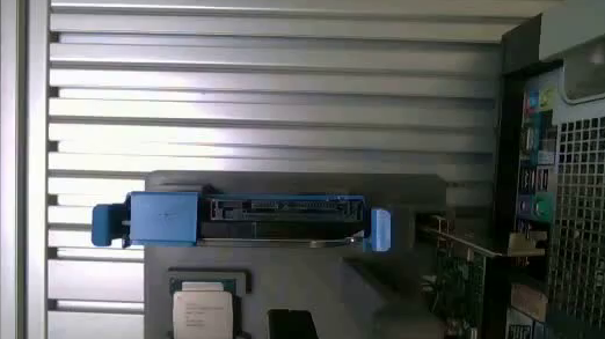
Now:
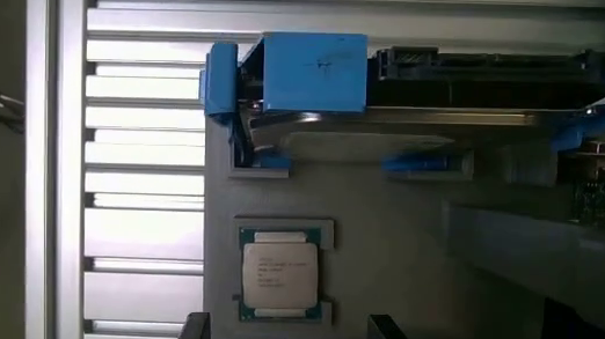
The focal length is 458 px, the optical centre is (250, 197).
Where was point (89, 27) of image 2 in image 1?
[51, 112]
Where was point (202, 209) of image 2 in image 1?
[143, 262]
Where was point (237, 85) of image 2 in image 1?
[111, 229]
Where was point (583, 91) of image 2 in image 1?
[344, 228]
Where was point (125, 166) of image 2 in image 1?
[81, 225]
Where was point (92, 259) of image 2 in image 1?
[55, 301]
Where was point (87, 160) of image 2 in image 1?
[50, 220]
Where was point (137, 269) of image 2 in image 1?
[91, 308]
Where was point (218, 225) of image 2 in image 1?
[154, 276]
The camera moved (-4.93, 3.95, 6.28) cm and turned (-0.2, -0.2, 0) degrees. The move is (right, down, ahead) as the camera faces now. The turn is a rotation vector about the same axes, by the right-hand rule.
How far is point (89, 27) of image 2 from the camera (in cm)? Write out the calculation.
In image 1: (51, 112)
Lens distortion: small
Corrected for the turn = (51, 112) rotated by (0.2, 0.2, 0) degrees = (53, 110)
Parallax in y = 110 - 27 = 83 px
Pixels from centre = 110 - 197 = -87 px
Depth = (focal length · move down - pixels from centre · move ahead) / parallax = (458 · 3.95 - (-87) · 6.28) / 83 = (1809.1 - (-546.36)) / 83 = 2355.46 / 83 = 28.4 cm
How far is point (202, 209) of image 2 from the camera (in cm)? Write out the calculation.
In image 1: (143, 262)
Lens distortion: small
Corrected for the turn = (143, 262) rotated by (0.2, 0.2, 0) degrees = (145, 260)
Parallax in x = 145 - 202 = -57 px
Pixels from centre = 145 - 250 = -105 px
Depth = (focal length · move right - pixels from centre · move ahead) / parallax = (458 · (-4.93) - (-105) · 6.28) / (-57) = (-2257.94 - (-659.4)) / (-57) = -1598.54 / (-57) = 28.0 cm
